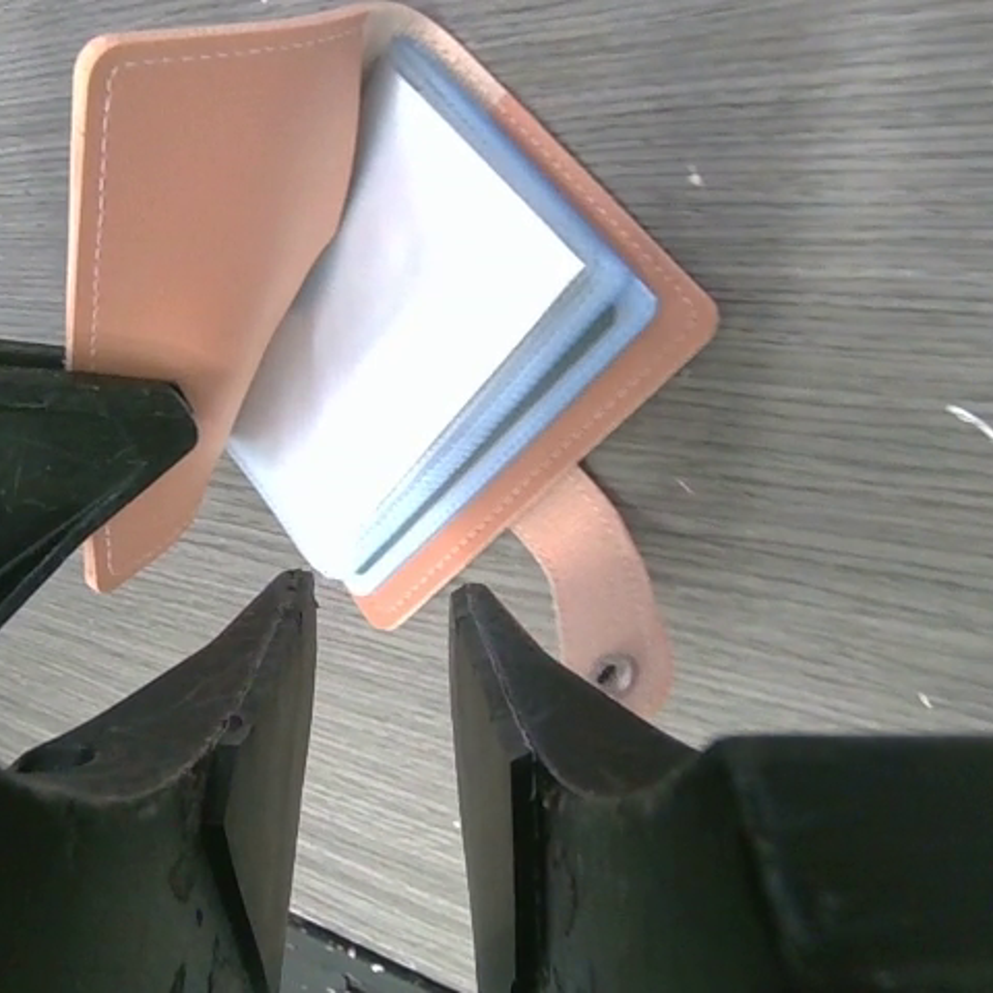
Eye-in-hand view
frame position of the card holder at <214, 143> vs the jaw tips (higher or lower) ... Higher.
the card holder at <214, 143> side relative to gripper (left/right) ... Left.
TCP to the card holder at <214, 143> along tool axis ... 4.8 cm.
